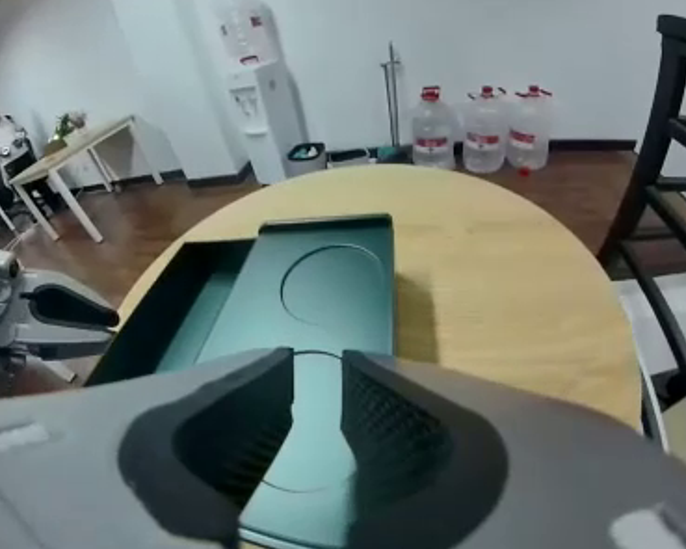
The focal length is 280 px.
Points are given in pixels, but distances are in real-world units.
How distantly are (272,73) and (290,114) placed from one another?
0.902 feet

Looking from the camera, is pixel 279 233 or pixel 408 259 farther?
pixel 408 259

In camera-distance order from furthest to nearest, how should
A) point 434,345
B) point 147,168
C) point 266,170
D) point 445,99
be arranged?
1. point 147,168
2. point 266,170
3. point 445,99
4. point 434,345

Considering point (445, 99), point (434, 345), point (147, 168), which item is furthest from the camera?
point (147, 168)

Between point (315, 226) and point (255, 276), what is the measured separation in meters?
0.073

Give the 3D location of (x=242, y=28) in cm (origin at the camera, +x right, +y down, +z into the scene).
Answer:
(-49.1, -121.3, 103.0)

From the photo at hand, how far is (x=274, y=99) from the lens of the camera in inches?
52.21

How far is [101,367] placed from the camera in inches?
8.57

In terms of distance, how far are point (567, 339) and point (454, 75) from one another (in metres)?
1.602

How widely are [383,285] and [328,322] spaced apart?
0.166ft

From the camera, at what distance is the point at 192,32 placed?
43.88 inches

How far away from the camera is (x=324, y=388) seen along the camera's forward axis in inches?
6.84

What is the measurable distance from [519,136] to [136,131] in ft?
9.094

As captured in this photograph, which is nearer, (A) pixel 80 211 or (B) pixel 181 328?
(B) pixel 181 328

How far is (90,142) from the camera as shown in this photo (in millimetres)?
1452

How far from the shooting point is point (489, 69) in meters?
1.206

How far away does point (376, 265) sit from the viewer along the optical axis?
0.229 m

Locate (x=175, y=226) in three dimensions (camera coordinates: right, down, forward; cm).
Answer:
(-110.2, -29.3, 165.6)

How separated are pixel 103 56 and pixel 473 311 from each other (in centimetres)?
271.6

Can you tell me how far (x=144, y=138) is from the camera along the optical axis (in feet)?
6.077

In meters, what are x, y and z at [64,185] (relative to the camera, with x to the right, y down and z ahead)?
(-1.863, -0.524, 1.317)

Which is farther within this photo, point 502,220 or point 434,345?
point 502,220

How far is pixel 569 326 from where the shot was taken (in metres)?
0.229
